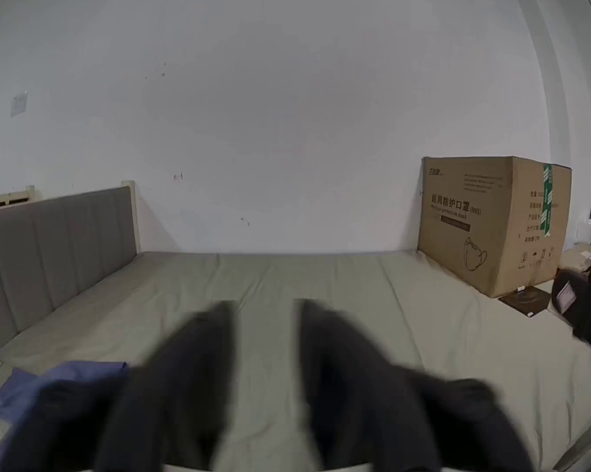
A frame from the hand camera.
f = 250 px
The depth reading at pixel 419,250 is 126.7 centimetres.
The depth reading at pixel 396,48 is 100.1 centimetres.
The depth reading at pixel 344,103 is 107.3 centimetres.
